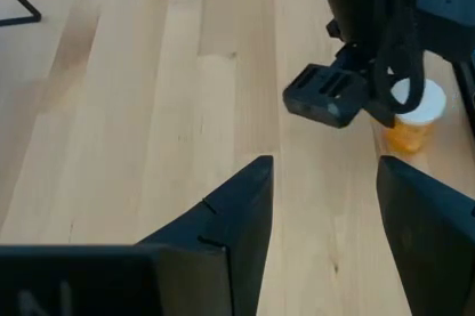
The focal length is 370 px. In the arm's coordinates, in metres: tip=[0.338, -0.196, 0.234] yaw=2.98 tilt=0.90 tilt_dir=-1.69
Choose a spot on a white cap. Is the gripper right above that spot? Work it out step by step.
White cap: pixel (431, 108)
Spot straight below the gripper: (322, 284)
Error right in the image: about 0.097 m
Error up in the image: about 0.125 m
Image right, in the arm's axes = (cos(yaw), sin(yaw)) = (cos(2.98), sin(2.98)) = (-0.987, 0.161)
Image up, in the arm's axes = (-sin(yaw), cos(yaw)) = (-0.161, -0.987)
Move = error right * image right + error up * image up = 0.097 * (-0.987, 0.161) + 0.125 * (-0.161, -0.987) = (-0.116, -0.108) m
Target = tip + move = (0.338, -0.196) + (-0.116, -0.108) = (0.222, -0.304) m
Distance to move = sqrt((-0.116)^2 + (-0.108)^2) = 0.158 m
Lined up (within 0.02 m)? 0.158 >= 0.02, so no
